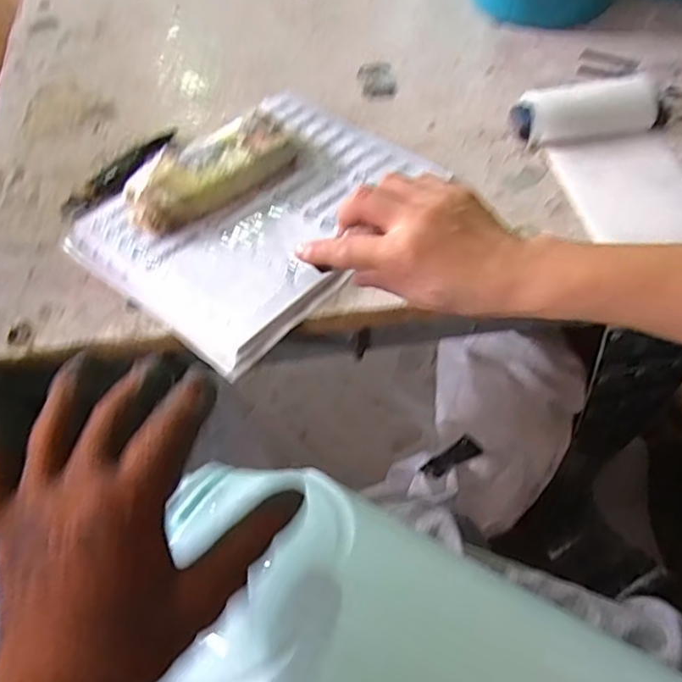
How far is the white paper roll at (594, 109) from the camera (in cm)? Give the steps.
Edges: (510, 123), (662, 100)
Actual size ≈ 13.5 cm
Size in the image = √((662 - 510)² + (123 - 100)²) = 154 px
Focal length ≈ 610 px
Depth = focal length · actual size / size in the image = 610 · 13.5 / 154 = 53.5 cm
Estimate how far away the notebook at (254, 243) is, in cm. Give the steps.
Edges: (336, 118), (151, 317)
Actual size ≈ 22.5 cm
Size in the image = √((336 - 151)² + (317 - 118)²) = 272 px
Depth = focal length · actual size / size in the image = 610 · 22.5 / 272 = 50.5 cm
